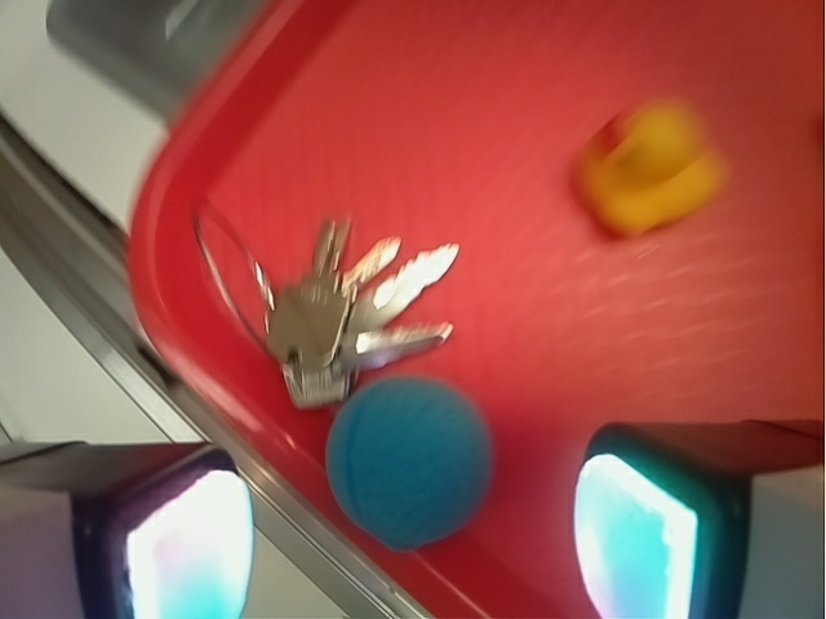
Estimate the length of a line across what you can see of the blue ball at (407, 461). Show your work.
Real size: about 3.8 cm
Edge pixels: (351, 518), (467, 401)
Size in the image = sqrt((467 - 351)^2 + (518 - 401)^2) = 165 px
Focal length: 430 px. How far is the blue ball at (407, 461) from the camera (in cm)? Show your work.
Depth = focal length * real size / size in the image = 430 * 3.8 / 165 = 9.9 cm
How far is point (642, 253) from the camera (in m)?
0.121
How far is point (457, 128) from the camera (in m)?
0.135
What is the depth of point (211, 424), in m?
0.132
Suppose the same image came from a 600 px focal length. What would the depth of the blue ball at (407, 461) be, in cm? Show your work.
Depth = focal length * real size / size in the image = 600 * 3.8 / 165 = 13.8 cm
